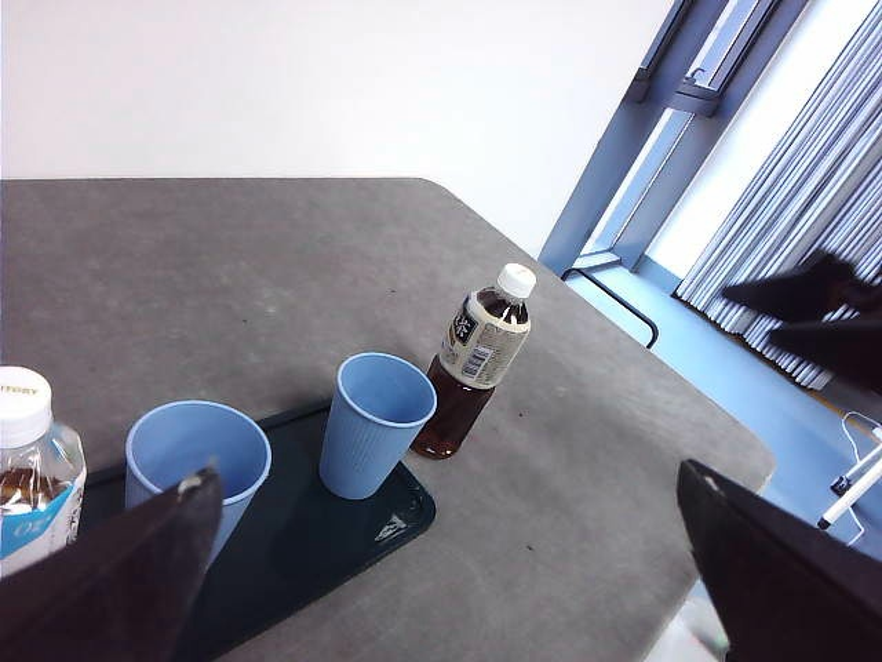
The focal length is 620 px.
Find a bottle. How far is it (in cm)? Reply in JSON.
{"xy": [483, 344], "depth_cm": 53.7}
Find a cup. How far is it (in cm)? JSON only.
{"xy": [383, 396], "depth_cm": 54.7}
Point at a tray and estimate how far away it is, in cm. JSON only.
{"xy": [301, 541], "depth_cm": 49.0}
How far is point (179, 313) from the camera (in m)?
0.65
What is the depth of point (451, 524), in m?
0.57
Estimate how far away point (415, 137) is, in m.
1.15
